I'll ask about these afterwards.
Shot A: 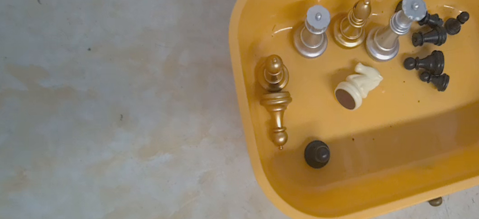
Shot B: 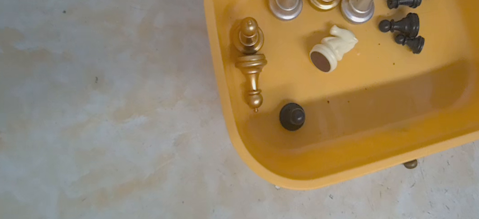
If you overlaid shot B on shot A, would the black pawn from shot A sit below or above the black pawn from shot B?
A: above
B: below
B: below
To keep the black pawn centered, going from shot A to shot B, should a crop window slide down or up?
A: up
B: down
A: up
